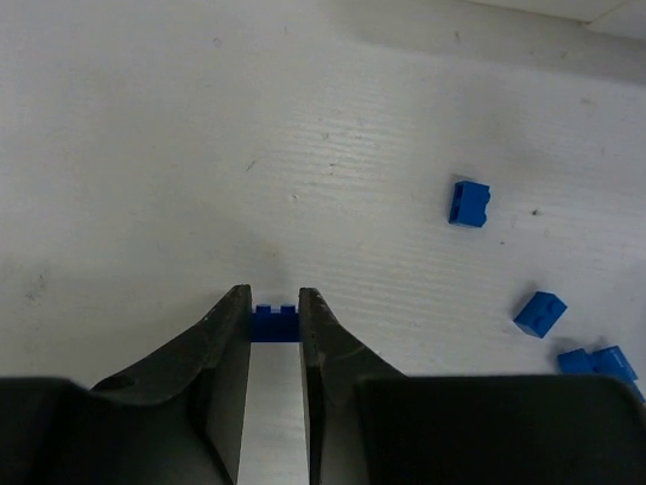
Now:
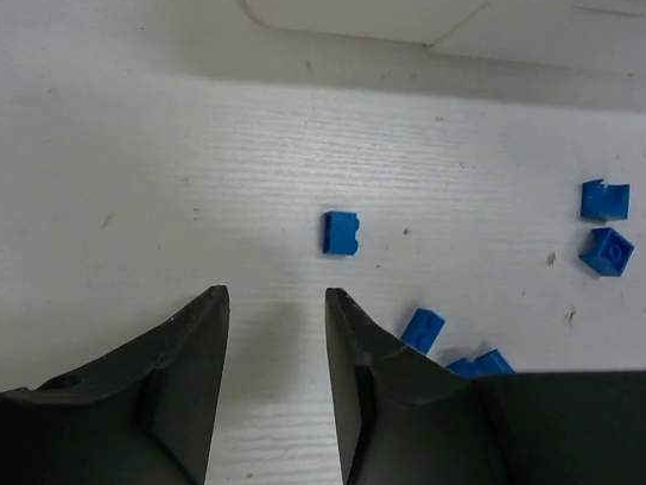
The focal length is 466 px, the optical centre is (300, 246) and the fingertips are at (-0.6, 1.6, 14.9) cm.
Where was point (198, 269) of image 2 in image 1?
[328, 224]
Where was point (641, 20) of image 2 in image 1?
out of view
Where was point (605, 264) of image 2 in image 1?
out of view
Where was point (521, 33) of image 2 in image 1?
out of view
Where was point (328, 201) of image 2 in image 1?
[461, 171]
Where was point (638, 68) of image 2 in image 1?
out of view
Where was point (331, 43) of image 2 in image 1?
[483, 14]
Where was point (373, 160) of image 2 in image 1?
[511, 136]
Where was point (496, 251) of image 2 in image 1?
[630, 245]
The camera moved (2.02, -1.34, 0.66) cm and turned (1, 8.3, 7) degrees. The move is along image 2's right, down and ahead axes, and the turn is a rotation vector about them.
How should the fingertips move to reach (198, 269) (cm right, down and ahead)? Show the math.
In image 1: (328, 224)
Lens distortion: small
With the camera's turn undone = (328, 224) rotated by (-1, -8.3, -7) degrees = (258, 233)
Parallax in x = 258 − 198 = 60 px
Pixels from centre = 258 − 300 = -42 px
Depth = (focal length × move right − pixels from centre × move ahead) / parallax = (466 × 2.02 − (-42) × 0.66) / 60 = (941.32 − (-27.72)) / 60 = 969.04 / 60 = 16.2 cm
Right of the camera = (x − centre x) × depth / focal length = (198 − 300) × 16.2 / 466 = -3.5 cm
Down from the camera = (y − centre y) × depth / focal length = (269 − 246) × 16.2 / 466 = 0.8 cm
From the fingertips = (right, down, depth) − fingertips = (-3.5, 0.8, 16.2) − (-0.6, 1.6, 14.9) = (-2.9, -0.8, 1.3) cm
If I closed now, would that point be between the fingertips? maybe
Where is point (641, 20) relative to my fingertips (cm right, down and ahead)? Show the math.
In image 1: out of view, so can't triangulate
Depth by eye ≈ 15.3 cm
Right of the camera = (x − centre x) × depth / focal length = (641 − 300) × 15.3 / 466 = 11.2 cm
Down from the camera = (y − centre y) × depth / focal length = (20 − 246) × 15.3 / 466 = -7.4 cm
From the fingertips = (right, down, depth) − fingertips = (11.2, -7.4, 15.3) − (-0.6, 1.6, 14.9) = (11.8, -9.0, 0.4) cm
If I closed now, would that point be between the fingertips? no
